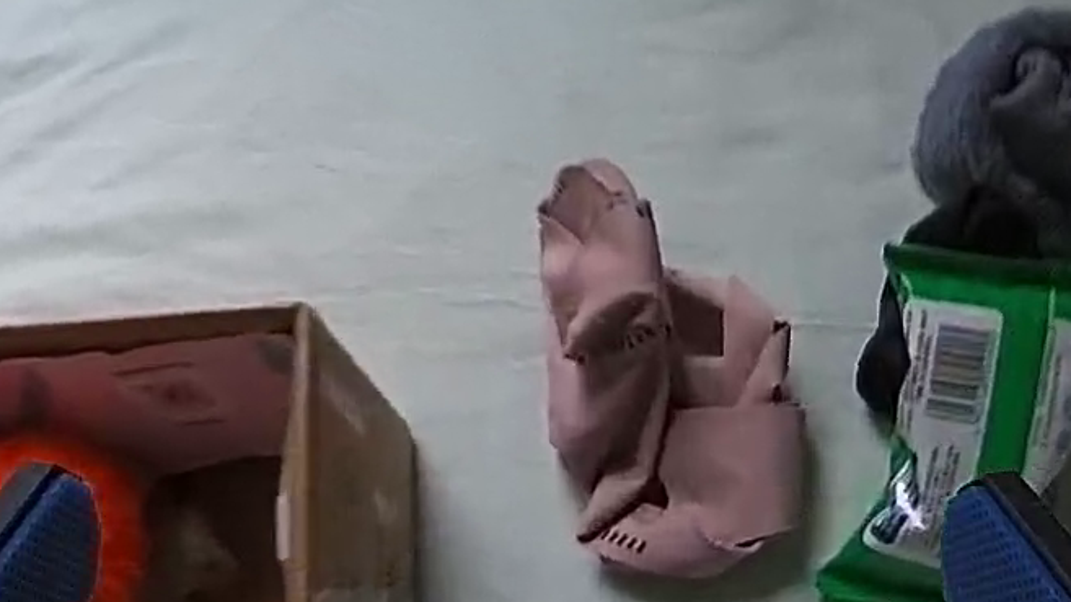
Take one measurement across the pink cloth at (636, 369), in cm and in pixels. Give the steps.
True size ≈ 7.5 cm
Edge pixels: (550, 374), (788, 361)
Size in pixels = √((788 − 550)² + (374 − 361)²) = 238 px
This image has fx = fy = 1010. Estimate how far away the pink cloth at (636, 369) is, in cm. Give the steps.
Depth = focal length × true size / size in pixels = 1010 × 7.5 / 238 = 31.8 cm
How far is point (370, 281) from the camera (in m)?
0.375
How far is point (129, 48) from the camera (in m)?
0.470
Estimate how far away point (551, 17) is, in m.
0.427
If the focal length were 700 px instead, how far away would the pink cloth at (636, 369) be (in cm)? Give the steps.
Depth = focal length × true size / size in pixels = 700 × 7.5 / 238 = 22.1 cm
